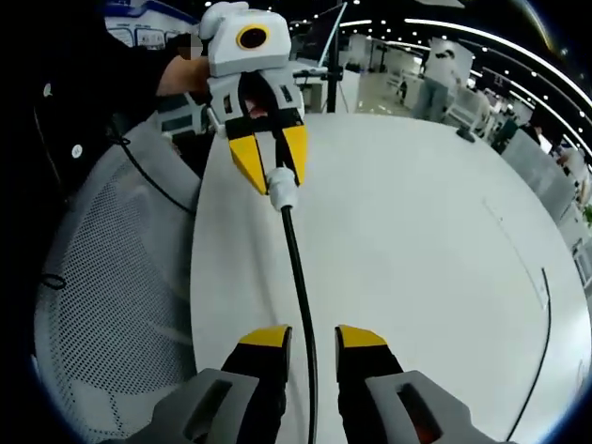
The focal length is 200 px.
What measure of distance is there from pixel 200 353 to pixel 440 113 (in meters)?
3.650

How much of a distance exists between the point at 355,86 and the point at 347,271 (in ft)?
6.460

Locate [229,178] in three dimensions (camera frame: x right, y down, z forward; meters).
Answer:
(-0.120, -0.079, 0.341)

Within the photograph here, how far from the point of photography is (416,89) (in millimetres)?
2558

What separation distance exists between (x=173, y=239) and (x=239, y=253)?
10.5cm

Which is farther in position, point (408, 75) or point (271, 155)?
point (408, 75)

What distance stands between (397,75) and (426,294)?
504.5 centimetres

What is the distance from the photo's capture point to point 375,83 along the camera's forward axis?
398.8 cm

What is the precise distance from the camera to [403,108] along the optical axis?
3013mm

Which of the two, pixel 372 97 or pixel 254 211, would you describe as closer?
pixel 254 211

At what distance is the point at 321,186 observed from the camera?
12.58 inches

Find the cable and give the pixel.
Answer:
[294, 268]

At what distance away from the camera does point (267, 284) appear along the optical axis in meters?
0.212

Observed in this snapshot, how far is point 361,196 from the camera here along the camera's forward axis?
11.91 inches

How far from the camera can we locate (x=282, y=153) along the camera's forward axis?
163 millimetres

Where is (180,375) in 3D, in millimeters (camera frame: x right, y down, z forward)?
(-132, 168, 144)

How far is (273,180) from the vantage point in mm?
146

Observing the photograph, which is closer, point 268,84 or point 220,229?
point 268,84
